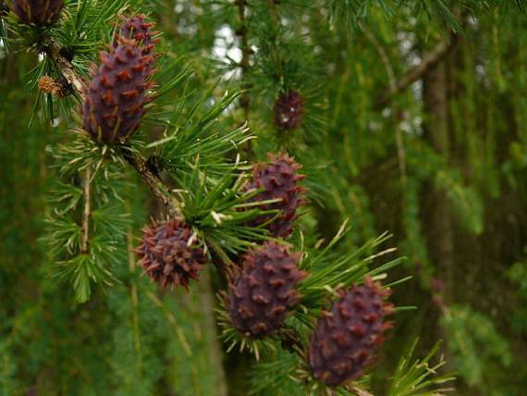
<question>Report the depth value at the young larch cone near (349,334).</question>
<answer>8.3 in.</answer>
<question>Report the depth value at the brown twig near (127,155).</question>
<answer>9.6 in.</answer>
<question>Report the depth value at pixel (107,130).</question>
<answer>9.1 in.</answer>
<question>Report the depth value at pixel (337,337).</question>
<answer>8.3 in.</answer>
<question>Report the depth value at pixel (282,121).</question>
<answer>13.3 in.</answer>
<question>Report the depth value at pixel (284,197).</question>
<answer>9.3 in.</answer>
